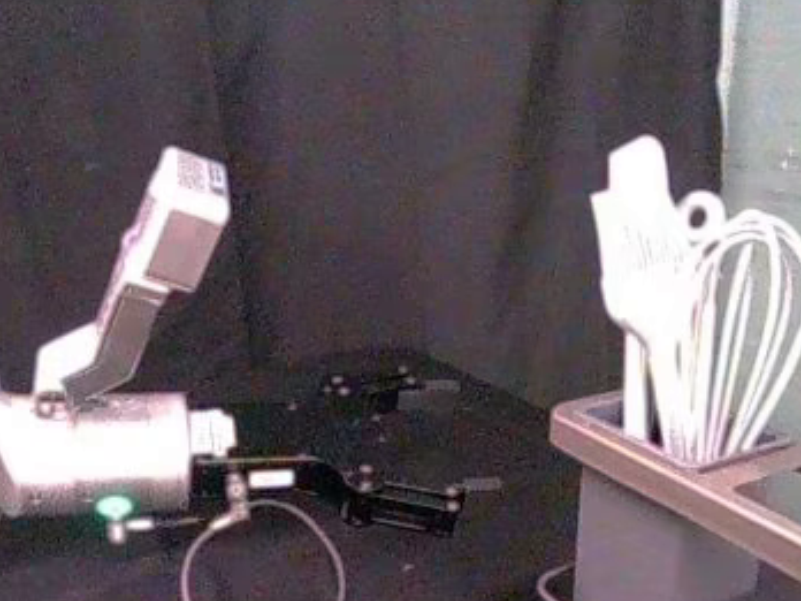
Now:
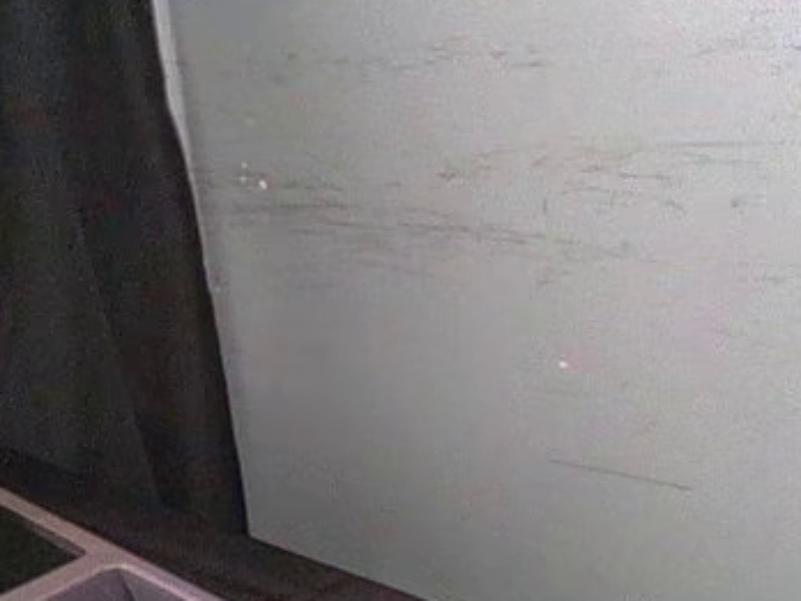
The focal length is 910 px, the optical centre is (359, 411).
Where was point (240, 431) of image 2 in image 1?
hidden
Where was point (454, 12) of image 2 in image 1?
out of view
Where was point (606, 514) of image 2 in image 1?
out of view
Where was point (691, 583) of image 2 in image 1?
out of view
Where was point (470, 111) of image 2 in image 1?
out of view
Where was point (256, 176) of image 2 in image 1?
out of view
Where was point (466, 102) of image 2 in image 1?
out of view
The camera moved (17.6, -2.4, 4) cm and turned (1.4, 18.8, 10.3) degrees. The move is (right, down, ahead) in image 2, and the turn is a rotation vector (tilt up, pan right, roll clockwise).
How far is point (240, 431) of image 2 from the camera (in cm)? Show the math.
Same point in image 1: hidden, so can't triangulate
Depth by eye: about 103.3 cm
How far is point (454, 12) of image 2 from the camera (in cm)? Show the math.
Same point in image 1: out of view, so can't triangulate
Depth by eye: about 69.9 cm
